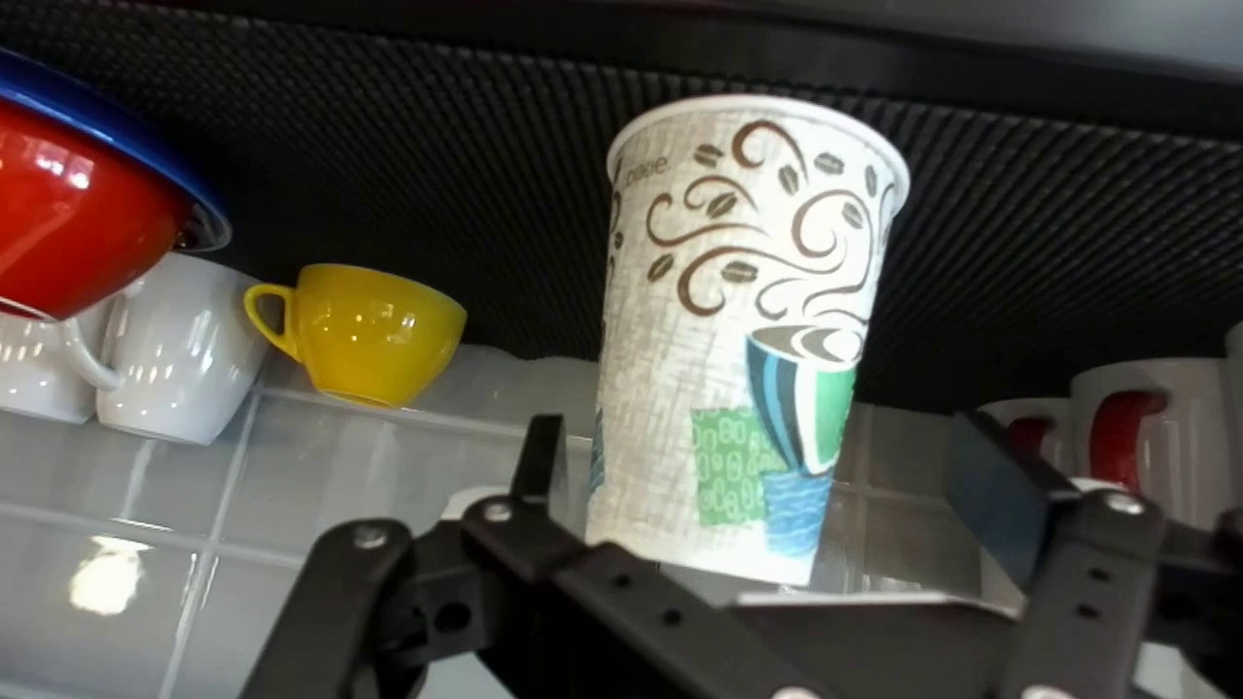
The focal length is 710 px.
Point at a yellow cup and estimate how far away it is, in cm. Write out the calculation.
Pixel: (379, 336)
Opposite edges: (243, 301), (450, 359)
Apparent span = √((450 - 243)² + (359 - 301)²) = 215 px
True span ≈ 11.7 cm
Distance = focal length × true span / apparent span = 710 × 11.7 / 215 = 38.6 cm
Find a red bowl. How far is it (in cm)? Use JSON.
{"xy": [78, 223], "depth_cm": 23.7}
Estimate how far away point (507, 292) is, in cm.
36.2
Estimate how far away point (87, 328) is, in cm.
40.1
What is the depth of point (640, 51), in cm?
16.7
